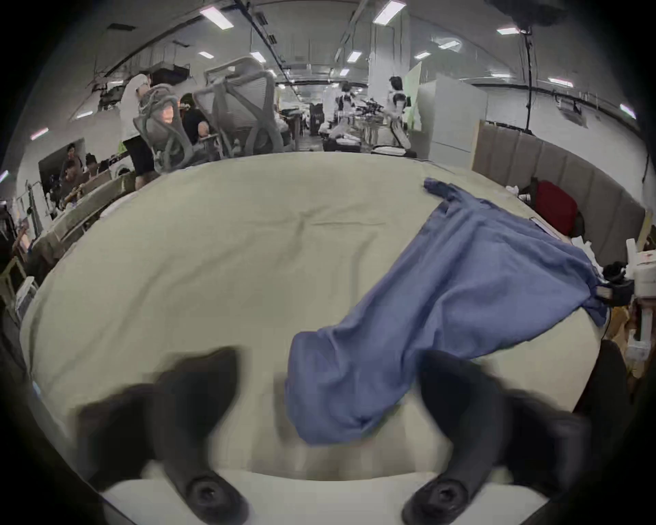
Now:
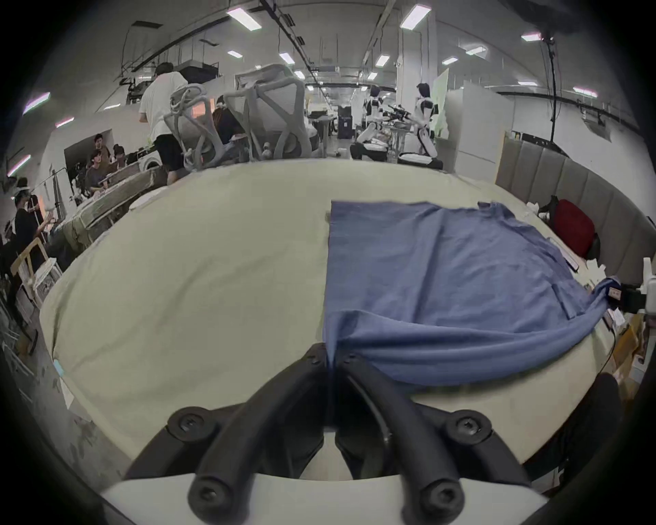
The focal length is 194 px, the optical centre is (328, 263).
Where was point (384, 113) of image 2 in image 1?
[357, 107]
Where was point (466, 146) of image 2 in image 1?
[440, 137]
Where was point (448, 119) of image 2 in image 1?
[420, 111]
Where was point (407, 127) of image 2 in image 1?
[380, 120]
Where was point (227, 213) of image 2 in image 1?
[194, 209]
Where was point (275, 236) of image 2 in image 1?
[244, 228]
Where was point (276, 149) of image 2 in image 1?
[247, 145]
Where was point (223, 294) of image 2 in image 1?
[186, 295]
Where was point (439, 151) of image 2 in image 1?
[413, 142]
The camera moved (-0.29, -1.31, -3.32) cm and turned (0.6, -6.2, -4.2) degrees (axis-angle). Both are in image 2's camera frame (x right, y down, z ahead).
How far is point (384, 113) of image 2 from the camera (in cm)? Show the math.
Same point in image 1: (357, 107)
Lens distortion: too large to triangulate
Estimated depth ≈ 266.6 cm
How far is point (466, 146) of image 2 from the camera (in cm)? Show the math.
Same point in image 1: (440, 137)
Lens distortion: too large to triangulate
Estimated depth ≈ 216.0 cm
